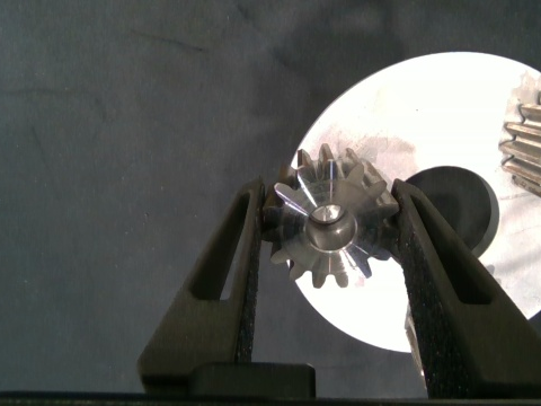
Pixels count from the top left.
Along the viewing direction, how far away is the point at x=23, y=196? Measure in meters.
Roughly 0.172 m.
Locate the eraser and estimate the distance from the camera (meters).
I don't see the eraser anywhere in the frame.
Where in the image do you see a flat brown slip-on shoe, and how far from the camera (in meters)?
I don't see a flat brown slip-on shoe.
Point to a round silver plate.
x=431, y=124
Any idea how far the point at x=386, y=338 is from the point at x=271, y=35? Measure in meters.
Roughly 0.147 m.
